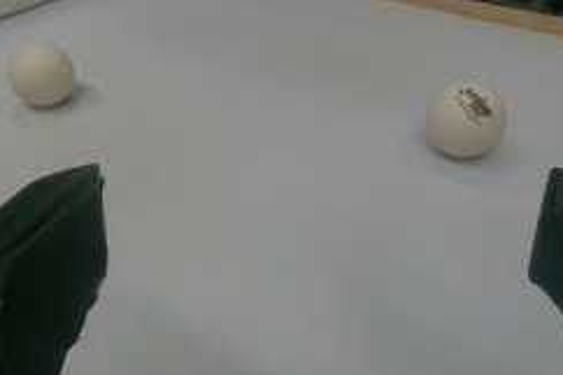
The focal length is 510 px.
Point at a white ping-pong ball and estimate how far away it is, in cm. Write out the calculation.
Pixel: (468, 112)
Edges: (466, 82), (466, 157)
Size in the image = 157 − 82 = 75 px
Real size ≈ 3.8 cm
Distance from the camera = focal length × real size / size in the image = 510 × 3.8 / 75 = 25.8 cm
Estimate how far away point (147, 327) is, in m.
0.195
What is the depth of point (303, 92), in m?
0.336
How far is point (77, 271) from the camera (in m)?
0.076
